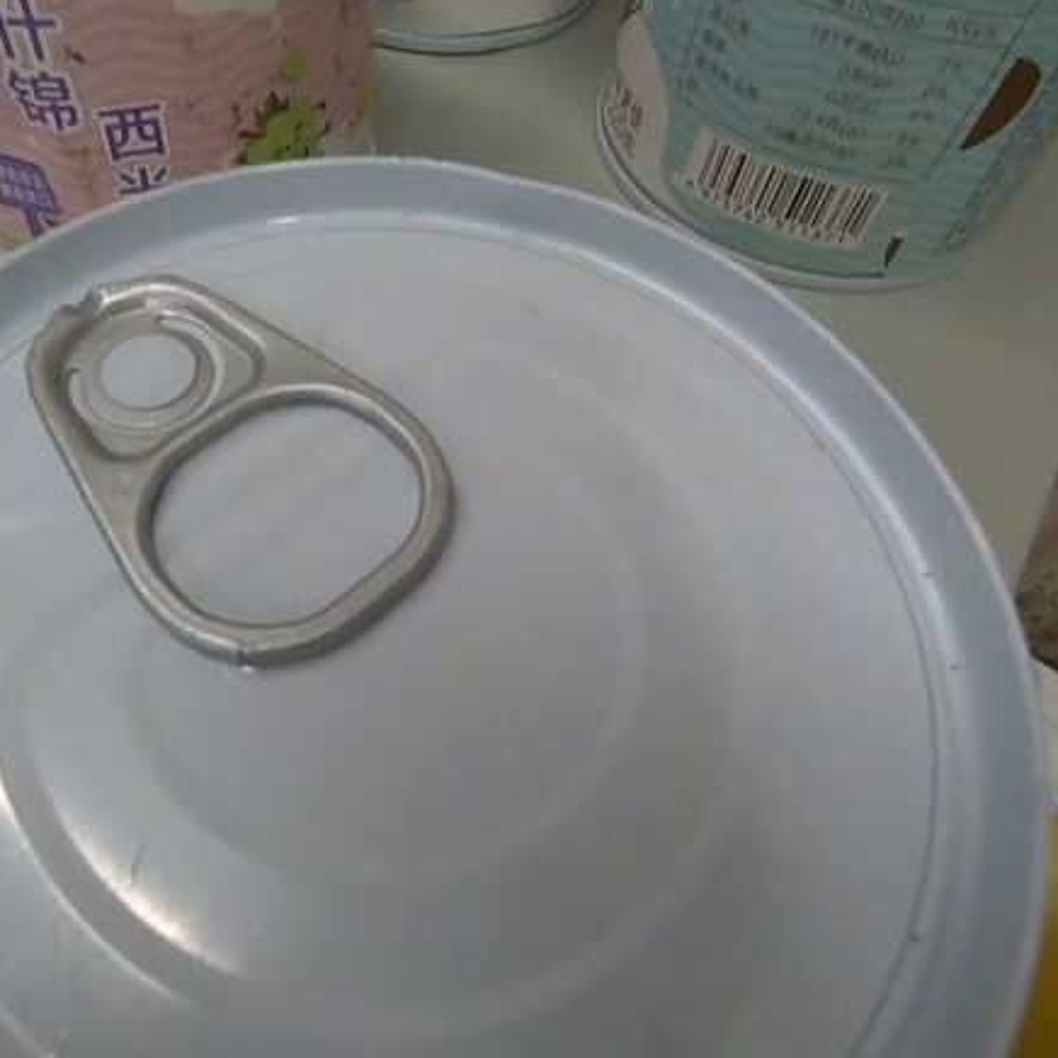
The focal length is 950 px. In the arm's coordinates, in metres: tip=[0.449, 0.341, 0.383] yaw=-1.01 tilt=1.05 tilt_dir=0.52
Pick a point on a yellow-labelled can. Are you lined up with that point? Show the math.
Yellow-labelled can: at (357, 697)
Spot straight below the gripper: (421, 835)
Error right in the picture ≈ -0.006 m
Error up in the picture ≈ 0.011 m
Picture right, in the arm's axes = (cos(yaw), sin(yaw)) = (cos(-1.01), sin(-1.01)) = (0.532, -0.847)
Picture up, in the arm's axes = (-sin(yaw), cos(yaw)) = (0.847, 0.532)
Move = error right × picture right + error up × picture up = -0.006 × (0.532, -0.847) + 0.011 × (0.847, 0.532) = (0.006, 0.011) m
Goal = tip + move = (0.449, 0.341) + (0.006, 0.011) = (0.455, 0.352) m
Length of the move = √(0.006² + 0.011²) = 0.013 m
Lined up (within 0.02 m)? 0.013 < 0.02, so yes
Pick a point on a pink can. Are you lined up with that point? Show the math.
Pink can: at (115, 40)
Spot straight below the gripper: (421, 835)
Error right in the picture ≈ -0.035 m
Error up in the picture ≈ 0.079 m
Picture right, in the arm's axes = (cos(yaw), sin(yaw)) = (cos(-1.01), sin(-1.01)) = (0.532, -0.847)
Picture up, in the arm's axes = (-sin(yaw), cos(yaw)) = (0.847, 0.532)
Move = error right × picture right + error up × picture up = -0.035 × (0.532, -0.847) + 0.079 × (0.847, 0.532) = (0.048, 0.072) m
Goal = tip + move = (0.449, 0.341) + (0.048, 0.072) = (0.497, 0.413) m
Length of the move = √(0.048² + 0.072²) = 0.087 m
Lined up (within 0.02 m)? 0.087 ≥ 0.02, so no
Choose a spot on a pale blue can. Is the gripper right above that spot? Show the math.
Pale blue can: at (865, 90)
Spot straight below the gripper: (421, 835)
Error right in the picture ≈ 0.062 m
Error up in the picture ≈ 0.091 m
Picture right, in the arm's axes = (cos(yaw), sin(yaw)) = (cos(-1.01), sin(-1.01)) = (0.532, -0.847)
Picture up, in the arm's axes = (-sin(yaw), cos(yaw)) = (0.847, 0.532)
Move = error right × picture right + error up × picture up = 0.062 × (0.532, -0.847) + 0.091 × (0.847, 0.532) = (0.110, -0.004) m
Goal = tip + move = (0.449, 0.341) + (0.110, -0.004) = (0.559, 0.337) m
Length of the move = √(0.110² + (-0.004)²) = 0.110 m
Lined up (within 0.02 m)? 0.110 ≥ 0.02, so no
